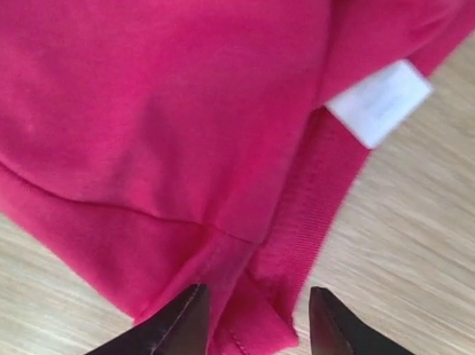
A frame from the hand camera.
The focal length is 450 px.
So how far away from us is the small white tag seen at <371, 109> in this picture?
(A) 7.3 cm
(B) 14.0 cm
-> (B)
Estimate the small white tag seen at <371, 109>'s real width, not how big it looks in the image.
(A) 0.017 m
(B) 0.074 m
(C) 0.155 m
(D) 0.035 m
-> (A)
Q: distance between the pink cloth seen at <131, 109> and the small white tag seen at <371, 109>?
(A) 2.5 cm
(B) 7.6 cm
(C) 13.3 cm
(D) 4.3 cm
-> (B)
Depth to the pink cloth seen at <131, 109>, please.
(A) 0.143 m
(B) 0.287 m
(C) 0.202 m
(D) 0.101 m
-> (A)
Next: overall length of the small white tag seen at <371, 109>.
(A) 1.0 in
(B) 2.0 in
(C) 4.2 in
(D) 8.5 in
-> (A)
